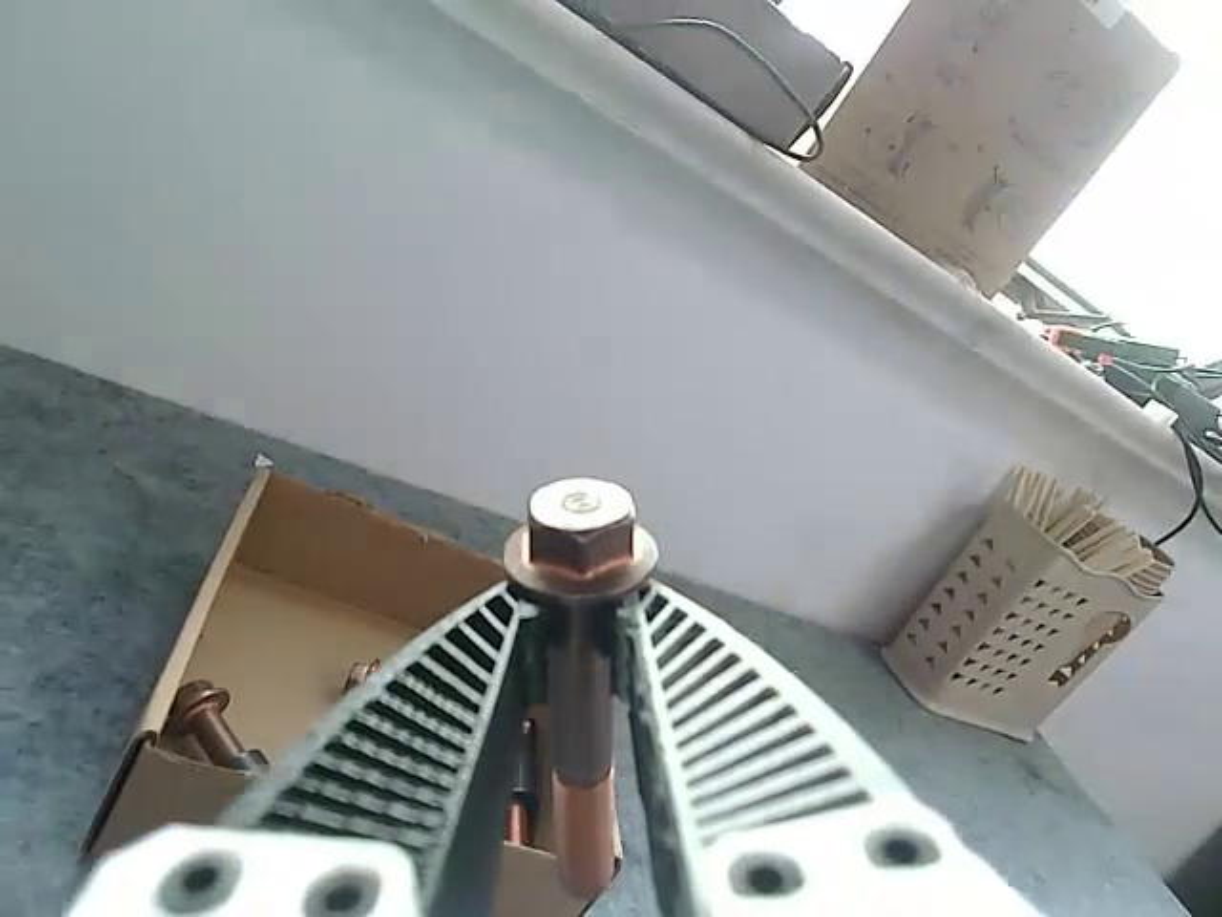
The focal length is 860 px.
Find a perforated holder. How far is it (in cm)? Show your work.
Location: (1022, 619)
Endpoints: (946, 577), (1081, 680)
Span in the image = √((1081 − 946)² + (680 − 577)²) = 170 px
Physical span ≈ 11.8 cm
Depth = focal length × physical span ÷ span in the image = 860 × 11.8 ÷ 170 = 59.7 cm
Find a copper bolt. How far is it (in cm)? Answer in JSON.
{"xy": [577, 652], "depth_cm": 12.3}
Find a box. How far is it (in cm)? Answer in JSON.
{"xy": [289, 633], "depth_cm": 35.8}
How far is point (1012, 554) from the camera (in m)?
0.571
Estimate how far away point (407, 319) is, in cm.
46.3
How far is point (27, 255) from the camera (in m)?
0.401
